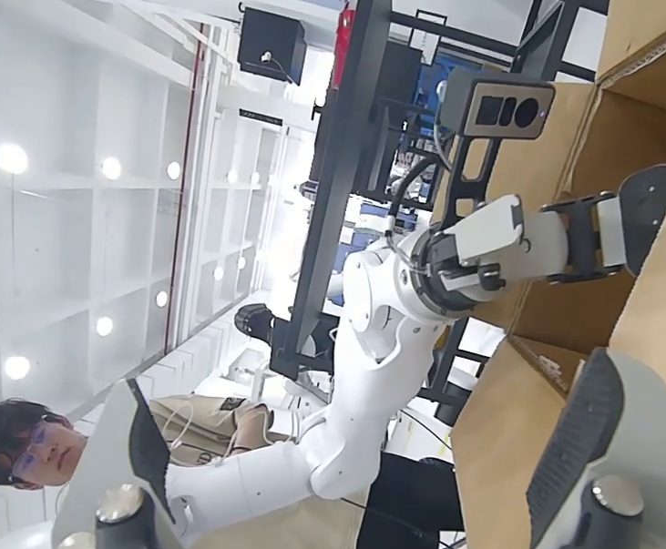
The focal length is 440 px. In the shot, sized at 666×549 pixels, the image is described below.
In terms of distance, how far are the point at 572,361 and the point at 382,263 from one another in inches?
6.81

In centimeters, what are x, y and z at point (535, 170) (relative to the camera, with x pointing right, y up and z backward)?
(18.9, 9.6, -41.0)

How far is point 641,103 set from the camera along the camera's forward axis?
0.364m

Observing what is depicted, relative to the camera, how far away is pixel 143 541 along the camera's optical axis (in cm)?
7.1

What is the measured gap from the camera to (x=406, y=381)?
1.449ft

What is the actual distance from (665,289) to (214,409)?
3.367ft

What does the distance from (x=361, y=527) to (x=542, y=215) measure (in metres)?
0.935

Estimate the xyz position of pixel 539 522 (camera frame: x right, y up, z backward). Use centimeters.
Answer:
(3.9, -4.8, -7.6)

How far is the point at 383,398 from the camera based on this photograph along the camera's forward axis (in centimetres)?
46.2

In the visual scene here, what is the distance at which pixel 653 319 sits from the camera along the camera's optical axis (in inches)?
7.54

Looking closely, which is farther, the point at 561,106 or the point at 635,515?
the point at 561,106

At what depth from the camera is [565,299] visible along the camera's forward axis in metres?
0.388

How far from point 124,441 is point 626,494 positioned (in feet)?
0.320

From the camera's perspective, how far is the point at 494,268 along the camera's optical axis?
0.249 metres

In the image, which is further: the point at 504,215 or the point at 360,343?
the point at 360,343

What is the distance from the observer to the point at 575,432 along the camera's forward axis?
0.080 meters

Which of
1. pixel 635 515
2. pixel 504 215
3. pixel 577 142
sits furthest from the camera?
pixel 577 142

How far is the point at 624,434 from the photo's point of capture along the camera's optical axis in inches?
2.72

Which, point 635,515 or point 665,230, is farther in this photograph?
point 665,230

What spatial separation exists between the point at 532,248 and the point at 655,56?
0.558 feet

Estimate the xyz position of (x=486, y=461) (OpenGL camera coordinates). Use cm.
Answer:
(11.2, -13.9, -30.2)

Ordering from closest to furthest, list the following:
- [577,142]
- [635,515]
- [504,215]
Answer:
[635,515] < [504,215] < [577,142]

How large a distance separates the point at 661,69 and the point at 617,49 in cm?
3.8
